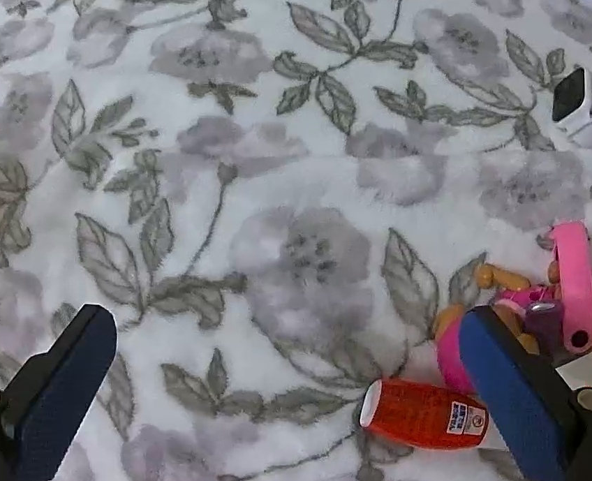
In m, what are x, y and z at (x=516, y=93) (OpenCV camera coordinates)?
(0.143, -0.090, 0.238)

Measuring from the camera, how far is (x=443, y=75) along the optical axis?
239 millimetres

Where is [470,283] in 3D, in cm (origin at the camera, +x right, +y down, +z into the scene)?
(8.5, 2.3, 19.7)

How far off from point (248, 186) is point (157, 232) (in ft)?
0.16

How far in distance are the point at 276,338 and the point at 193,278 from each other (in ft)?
0.15

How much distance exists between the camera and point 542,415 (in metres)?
0.07

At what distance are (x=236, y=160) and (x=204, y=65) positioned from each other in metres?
0.07

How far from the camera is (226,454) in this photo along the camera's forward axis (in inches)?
6.64

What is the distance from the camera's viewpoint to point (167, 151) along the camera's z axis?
215 mm

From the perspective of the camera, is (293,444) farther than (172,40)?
No

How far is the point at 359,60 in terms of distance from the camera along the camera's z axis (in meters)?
0.24

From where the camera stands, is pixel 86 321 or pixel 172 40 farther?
pixel 172 40

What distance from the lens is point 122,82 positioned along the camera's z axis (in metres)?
0.23

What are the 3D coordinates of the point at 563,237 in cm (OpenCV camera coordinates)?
(12.2, 0.2, 16.9)

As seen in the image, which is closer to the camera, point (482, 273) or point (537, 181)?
point (482, 273)

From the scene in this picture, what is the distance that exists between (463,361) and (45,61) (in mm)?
296

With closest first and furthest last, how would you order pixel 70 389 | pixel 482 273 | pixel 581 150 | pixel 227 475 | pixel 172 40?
pixel 70 389 → pixel 227 475 → pixel 482 273 → pixel 581 150 → pixel 172 40

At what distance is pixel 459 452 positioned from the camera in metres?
0.17

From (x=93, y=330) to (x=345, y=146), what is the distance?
16.0 centimetres

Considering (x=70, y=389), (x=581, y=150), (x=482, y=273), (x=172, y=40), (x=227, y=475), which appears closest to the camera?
(x=70, y=389)

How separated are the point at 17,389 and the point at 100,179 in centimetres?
15.8

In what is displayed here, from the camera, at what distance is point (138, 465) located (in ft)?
0.54

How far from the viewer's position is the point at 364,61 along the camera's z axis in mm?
241
